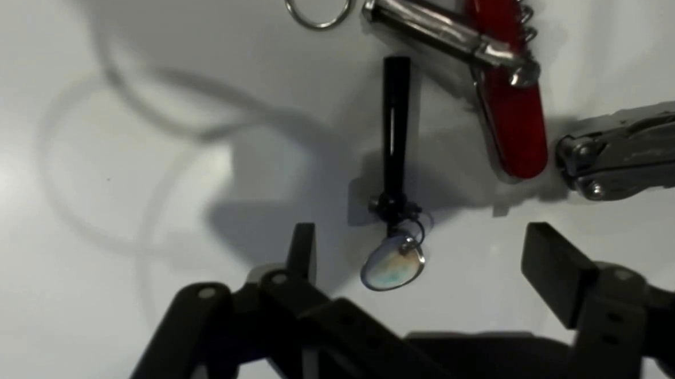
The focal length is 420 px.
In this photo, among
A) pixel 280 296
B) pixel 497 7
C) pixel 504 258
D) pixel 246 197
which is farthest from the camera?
pixel 504 258

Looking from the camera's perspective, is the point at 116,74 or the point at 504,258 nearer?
the point at 116,74

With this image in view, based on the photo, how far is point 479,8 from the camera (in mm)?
165

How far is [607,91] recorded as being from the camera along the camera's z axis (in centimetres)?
19.5

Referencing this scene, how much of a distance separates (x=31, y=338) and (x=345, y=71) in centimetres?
19.3

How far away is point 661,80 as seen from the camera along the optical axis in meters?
0.197

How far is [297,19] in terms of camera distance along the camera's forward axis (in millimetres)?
172

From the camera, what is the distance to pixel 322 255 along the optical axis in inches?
8.02

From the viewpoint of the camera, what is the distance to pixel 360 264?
20.7 centimetres

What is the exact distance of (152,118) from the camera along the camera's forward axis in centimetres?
17.8

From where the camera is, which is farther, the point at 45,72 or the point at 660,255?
the point at 660,255

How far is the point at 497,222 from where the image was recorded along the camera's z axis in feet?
0.685

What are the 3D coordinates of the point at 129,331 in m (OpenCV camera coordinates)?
(-0.101, 0.069, 0.204)

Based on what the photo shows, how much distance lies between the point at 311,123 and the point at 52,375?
7.00 inches

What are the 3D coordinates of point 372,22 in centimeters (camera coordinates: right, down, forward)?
(1.4, -6.8, 17.1)

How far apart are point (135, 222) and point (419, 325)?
0.149 metres

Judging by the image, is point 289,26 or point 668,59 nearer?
point 289,26

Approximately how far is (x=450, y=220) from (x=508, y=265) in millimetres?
42

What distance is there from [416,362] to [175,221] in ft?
0.478

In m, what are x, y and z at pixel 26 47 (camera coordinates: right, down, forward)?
(-0.122, -0.055, 0.166)

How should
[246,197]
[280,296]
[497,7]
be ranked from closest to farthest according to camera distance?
[280,296] → [497,7] → [246,197]

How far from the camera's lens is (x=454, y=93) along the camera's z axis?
7.42 inches

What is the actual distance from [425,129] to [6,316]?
213 mm
